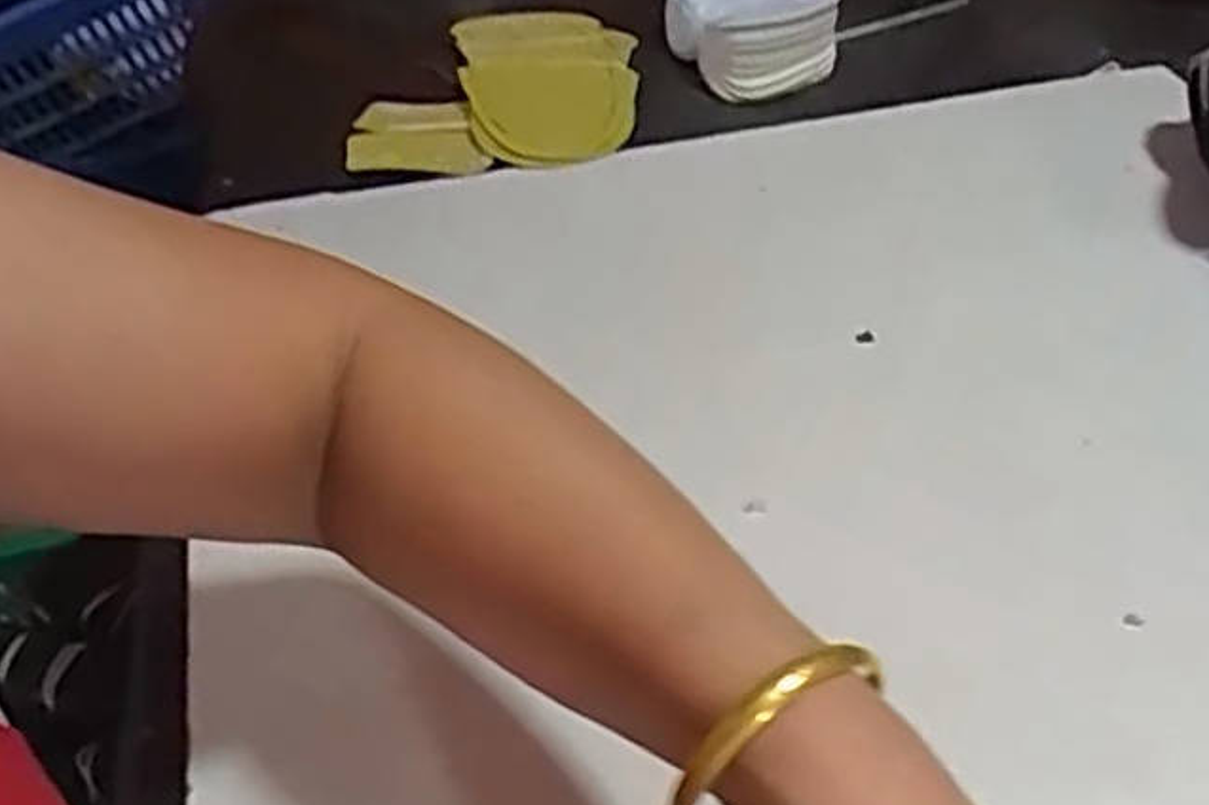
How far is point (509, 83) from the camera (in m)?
0.717
